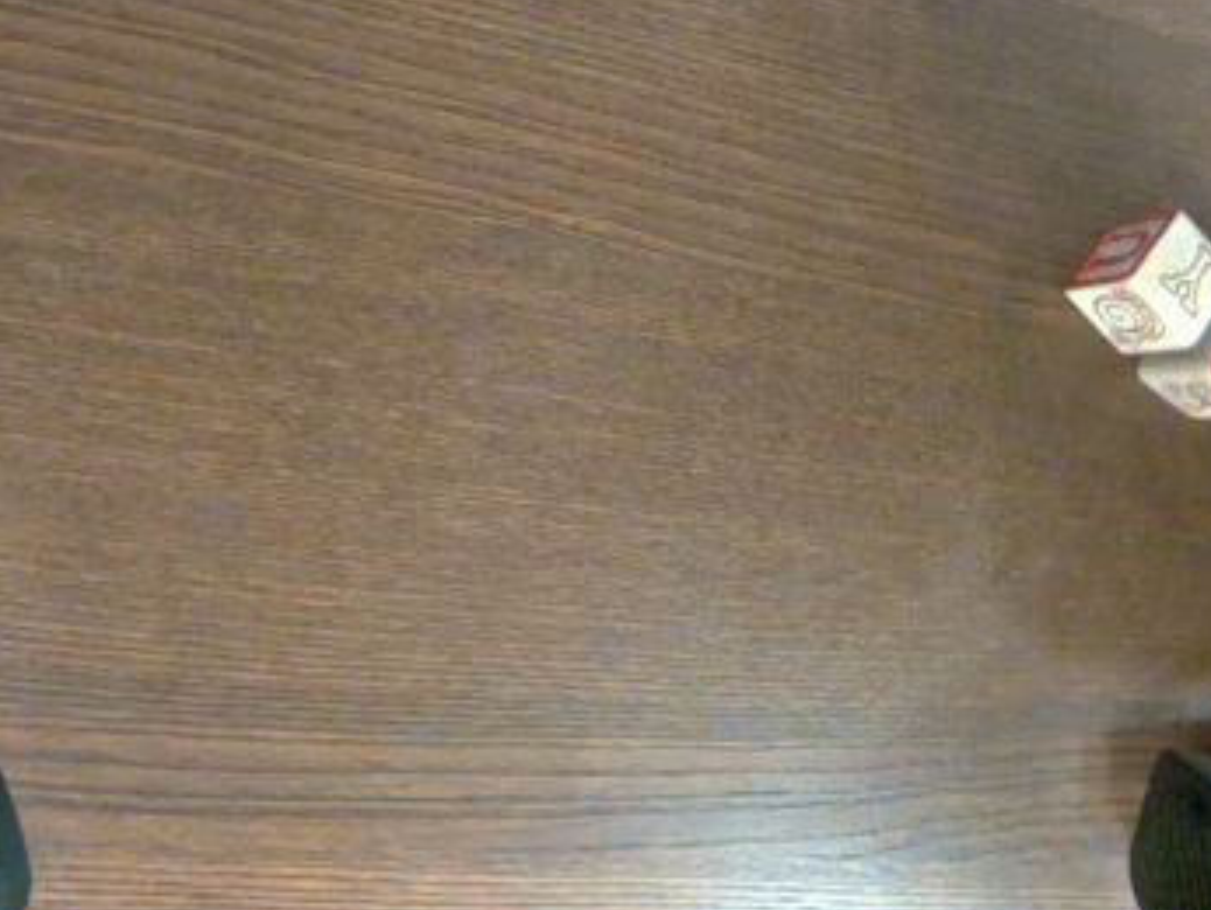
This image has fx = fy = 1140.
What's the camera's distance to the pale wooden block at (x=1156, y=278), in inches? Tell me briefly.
From the lens, the pale wooden block at (x=1156, y=278) is about 13.2 inches away.
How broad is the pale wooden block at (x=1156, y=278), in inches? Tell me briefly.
Width-wise, the pale wooden block at (x=1156, y=278) comes in at 1.6 inches.
